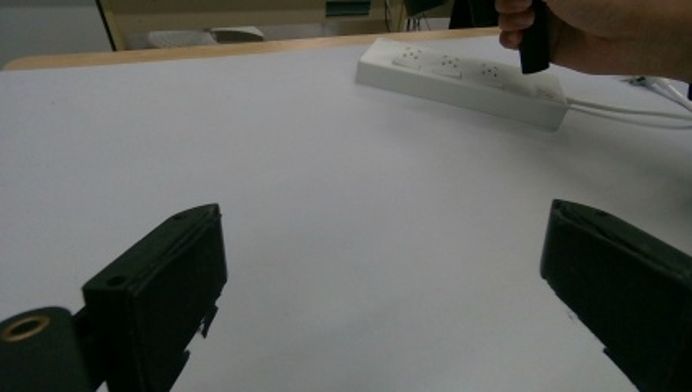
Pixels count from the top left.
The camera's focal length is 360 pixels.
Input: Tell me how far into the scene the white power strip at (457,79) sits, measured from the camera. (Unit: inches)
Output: Its depth is about 14.2 in.
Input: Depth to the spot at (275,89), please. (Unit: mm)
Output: About 360 mm from the camera.
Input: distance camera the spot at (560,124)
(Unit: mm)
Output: Maybe 358 mm.
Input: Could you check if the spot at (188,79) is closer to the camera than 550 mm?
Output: yes
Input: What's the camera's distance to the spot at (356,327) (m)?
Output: 0.175 m, roughly.
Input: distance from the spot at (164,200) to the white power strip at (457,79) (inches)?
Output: They're about 11.6 in apart.
